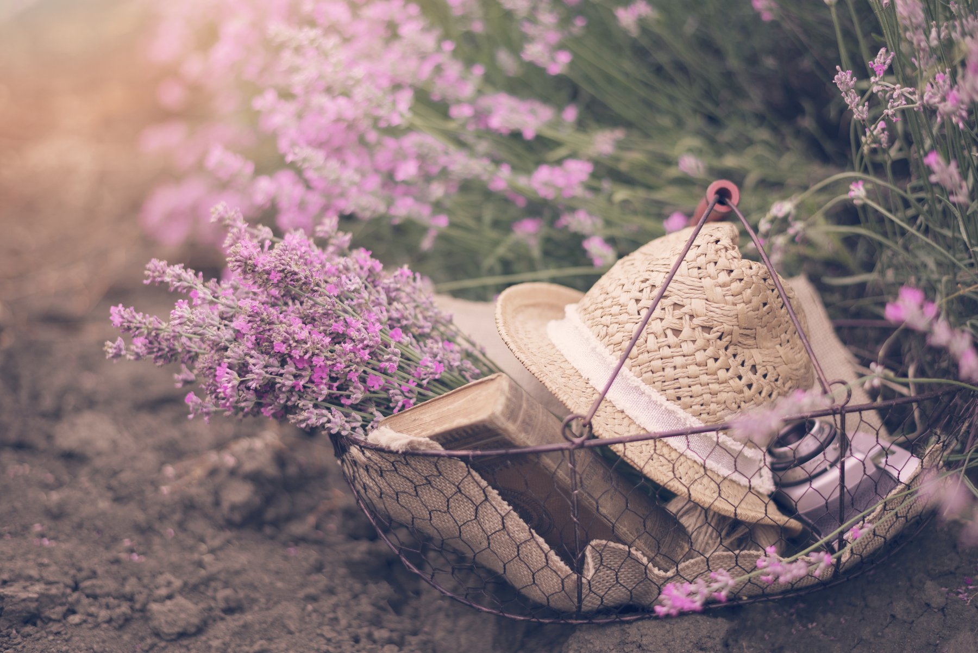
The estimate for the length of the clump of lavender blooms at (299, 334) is 26.3 cm.
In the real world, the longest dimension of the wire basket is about 41.6 cm.
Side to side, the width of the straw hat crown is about 15.6 cm.
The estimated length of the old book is 20.5 cm.
